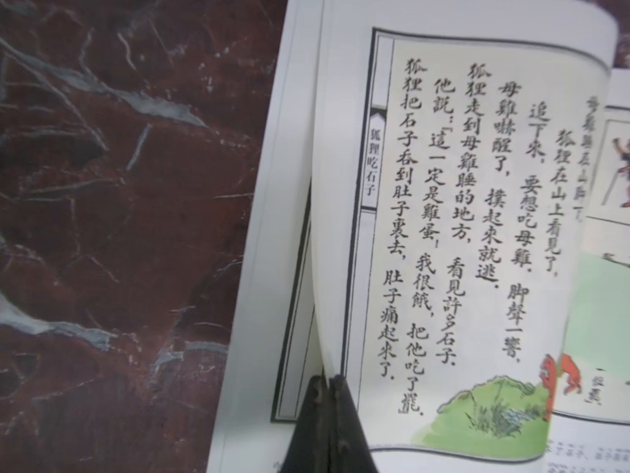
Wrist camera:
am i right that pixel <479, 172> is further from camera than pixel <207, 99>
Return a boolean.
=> False
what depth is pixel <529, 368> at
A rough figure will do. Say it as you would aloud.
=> Eleven centimetres
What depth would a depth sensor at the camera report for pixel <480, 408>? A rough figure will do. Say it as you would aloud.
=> Eleven centimetres
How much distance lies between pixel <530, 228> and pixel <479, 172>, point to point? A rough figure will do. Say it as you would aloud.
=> Three centimetres
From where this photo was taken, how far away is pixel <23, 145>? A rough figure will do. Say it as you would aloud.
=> Twelve centimetres
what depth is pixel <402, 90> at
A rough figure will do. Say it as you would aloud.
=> Ten centimetres
